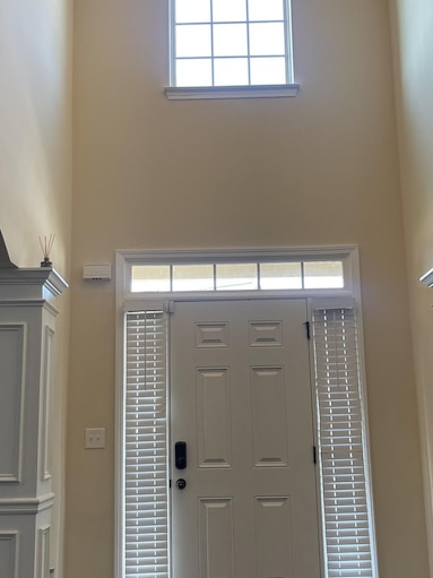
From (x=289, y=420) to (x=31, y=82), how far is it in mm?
2621

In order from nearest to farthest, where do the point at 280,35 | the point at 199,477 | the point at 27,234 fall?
1. the point at 27,234
2. the point at 199,477
3. the point at 280,35

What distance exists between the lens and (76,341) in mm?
4735

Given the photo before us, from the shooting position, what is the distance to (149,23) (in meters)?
5.18

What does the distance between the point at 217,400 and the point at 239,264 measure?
0.94 meters

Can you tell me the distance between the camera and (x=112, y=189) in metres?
4.92

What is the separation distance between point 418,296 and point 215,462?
169 centimetres

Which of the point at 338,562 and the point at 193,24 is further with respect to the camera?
the point at 193,24

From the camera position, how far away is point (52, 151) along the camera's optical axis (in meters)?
4.42

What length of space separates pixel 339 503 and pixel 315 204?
6.56 ft

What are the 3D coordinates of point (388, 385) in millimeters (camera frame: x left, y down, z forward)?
(-1135, 635, 4665)

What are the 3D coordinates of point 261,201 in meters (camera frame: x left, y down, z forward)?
(-0.31, -0.61, 4.90)

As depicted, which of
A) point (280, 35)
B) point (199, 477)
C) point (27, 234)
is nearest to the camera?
point (27, 234)

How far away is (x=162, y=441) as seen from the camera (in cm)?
457

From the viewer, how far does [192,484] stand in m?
4.50

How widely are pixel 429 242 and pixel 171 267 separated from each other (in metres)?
1.70

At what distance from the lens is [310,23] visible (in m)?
5.18

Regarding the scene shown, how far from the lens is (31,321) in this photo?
3.52 m

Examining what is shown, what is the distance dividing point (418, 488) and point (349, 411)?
25.4 inches

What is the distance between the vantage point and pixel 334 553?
4.44 metres

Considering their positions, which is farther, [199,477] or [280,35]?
[280,35]

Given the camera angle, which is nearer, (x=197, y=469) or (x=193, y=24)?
(x=197, y=469)

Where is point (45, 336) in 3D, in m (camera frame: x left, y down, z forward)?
(0.89, 0.25, 3.66)
